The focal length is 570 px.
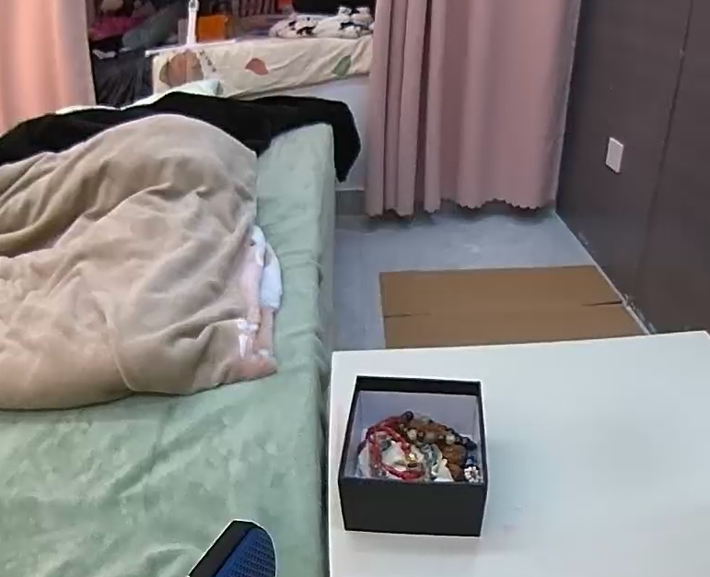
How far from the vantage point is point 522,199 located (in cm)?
201.1

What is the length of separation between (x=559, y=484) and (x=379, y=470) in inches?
6.02

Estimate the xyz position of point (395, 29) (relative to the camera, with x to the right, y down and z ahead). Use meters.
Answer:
(0.086, -0.826, 1.690)

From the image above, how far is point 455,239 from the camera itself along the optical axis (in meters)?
1.937

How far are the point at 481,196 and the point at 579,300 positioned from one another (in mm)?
635

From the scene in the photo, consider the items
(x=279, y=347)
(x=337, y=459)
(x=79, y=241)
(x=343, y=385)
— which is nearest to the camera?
(x=337, y=459)

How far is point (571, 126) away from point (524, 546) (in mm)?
1818

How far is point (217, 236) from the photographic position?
0.798 m

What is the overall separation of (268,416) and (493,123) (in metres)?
1.619

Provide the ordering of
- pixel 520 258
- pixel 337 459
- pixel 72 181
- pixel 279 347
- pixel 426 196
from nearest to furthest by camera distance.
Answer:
1. pixel 337 459
2. pixel 279 347
3. pixel 72 181
4. pixel 520 258
5. pixel 426 196

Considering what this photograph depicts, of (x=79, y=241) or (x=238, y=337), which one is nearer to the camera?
(x=238, y=337)

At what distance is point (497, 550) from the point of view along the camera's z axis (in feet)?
1.246

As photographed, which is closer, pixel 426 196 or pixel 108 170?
pixel 108 170

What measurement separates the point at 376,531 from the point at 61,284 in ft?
1.679

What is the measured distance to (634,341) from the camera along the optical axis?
59.9 cm

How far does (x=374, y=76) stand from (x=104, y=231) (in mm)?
1248

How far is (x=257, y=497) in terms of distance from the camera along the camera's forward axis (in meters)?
0.448

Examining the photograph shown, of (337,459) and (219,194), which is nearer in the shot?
(337,459)

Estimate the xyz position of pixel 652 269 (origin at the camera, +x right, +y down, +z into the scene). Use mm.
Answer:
(782, -64, 1362)

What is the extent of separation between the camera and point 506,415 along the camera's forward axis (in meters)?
0.512

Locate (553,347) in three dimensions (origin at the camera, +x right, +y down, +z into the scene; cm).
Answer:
(22.0, 6.4, 60.1)

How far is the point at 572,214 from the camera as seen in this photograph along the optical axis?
6.335 ft

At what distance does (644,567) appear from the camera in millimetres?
343
